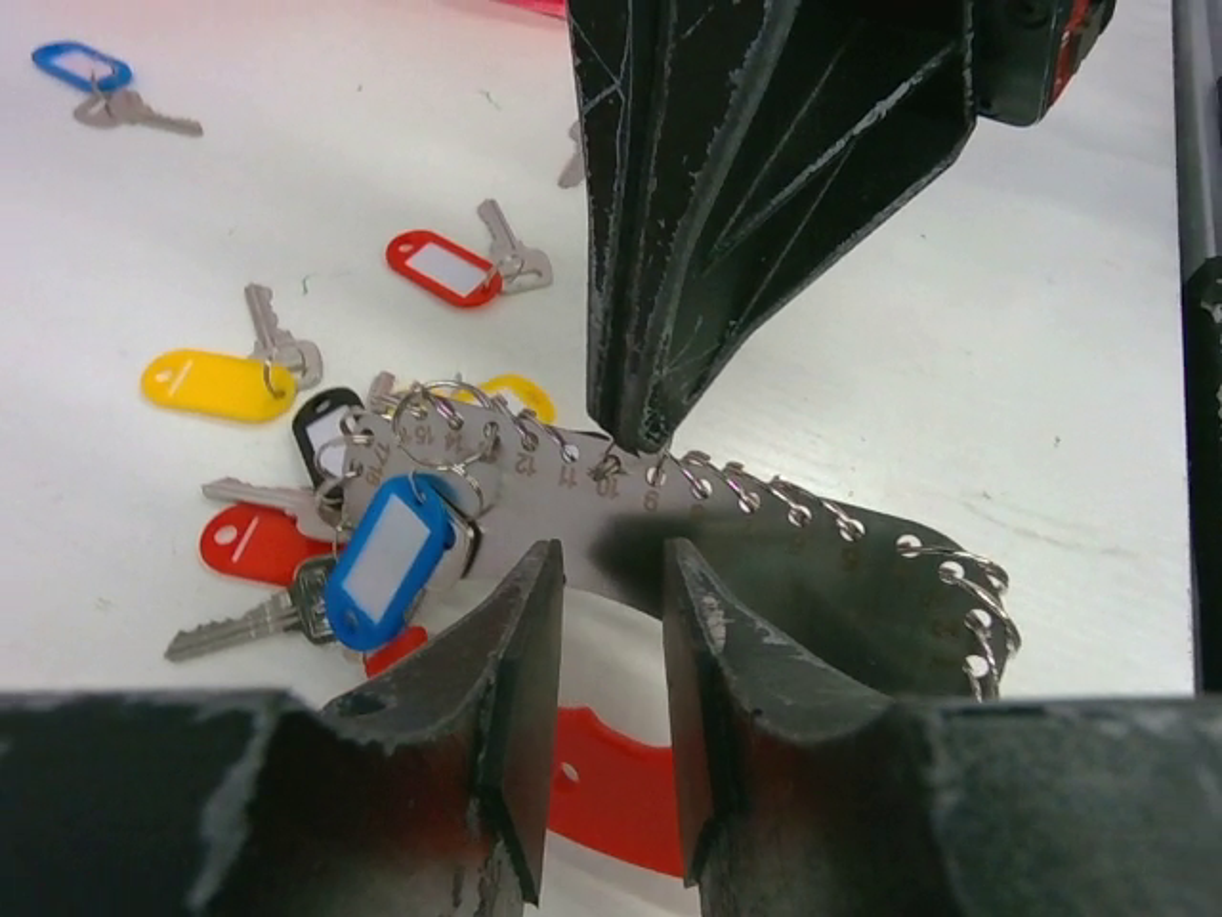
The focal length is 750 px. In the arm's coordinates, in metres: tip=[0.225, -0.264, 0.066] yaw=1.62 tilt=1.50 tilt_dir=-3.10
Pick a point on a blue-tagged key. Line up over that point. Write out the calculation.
Blue-tagged key: pixel (401, 539)
Spot straight below the gripper: (608, 577)
Gap right in the picture ~ -0.047 m
Gap up in the picture ~ 0.012 m
Picture right, in the arm's axes = (cos(yaw), sin(yaw)) = (cos(1.62), sin(1.62)) = (-0.049, 0.999)
Picture up, in the arm's axes = (-sin(yaw), cos(yaw)) = (-0.999, -0.049)
Move = gap right * picture right + gap up * picture up = -0.047 * (-0.049, 0.999) + 0.012 * (-0.999, -0.049) = (-0.010, -0.048) m
Goal = tip + move = (0.225, -0.264) + (-0.010, -0.048) = (0.215, -0.312) m
Distance to move = sqrt((-0.010)**2 + (-0.048)**2) = 0.049 m
Lined up already (within 0.02 m)? 0.049 >= 0.02, so no
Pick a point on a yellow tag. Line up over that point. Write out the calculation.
Yellow tag: pixel (184, 381)
Spot straight below the gripper: (608, 577)
Gap right in the picture ~ -0.132 m
Gap up in the picture ~ 0.084 m
Picture right, in the arm's axes = (cos(yaw), sin(yaw)) = (cos(1.62), sin(1.62)) = (-0.049, 0.999)
Picture up, in the arm's axes = (-sin(yaw), cos(yaw)) = (-0.999, -0.049)
Move = gap right * picture right + gap up * picture up = -0.132 * (-0.049, 0.999) + 0.084 * (-0.999, -0.049) = (-0.077, -0.136) m
Goal = tip + move = (0.225, -0.264) + (-0.077, -0.136) = (0.148, -0.400) m
Distance to move = sqrt((-0.077)**2 + (-0.136)**2) = 0.156 m
Lined up already (within 0.02 m)? 0.156 >= 0.02, so no
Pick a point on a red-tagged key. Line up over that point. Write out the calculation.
Red-tagged key: pixel (451, 272)
Spot straight below the gripper: (608, 577)
Gap right in the picture ~ -0.056 m
Gap up in the picture ~ 0.139 m
Picture right, in the arm's axes = (cos(yaw), sin(yaw)) = (cos(1.62), sin(1.62)) = (-0.049, 0.999)
Picture up, in the arm's axes = (-sin(yaw), cos(yaw)) = (-0.999, -0.049)
Move = gap right * picture right + gap up * picture up = -0.056 * (-0.049, 0.999) + 0.139 * (-0.999, -0.049) = (-0.136, -0.063) m
Goal = tip + move = (0.225, -0.264) + (-0.136, -0.063) = (0.089, -0.327) m
Distance to move = sqrt((-0.136)**2 + (-0.063)**2) = 0.150 m
Lined up already (within 0.02 m)? 0.150 >= 0.02, so no
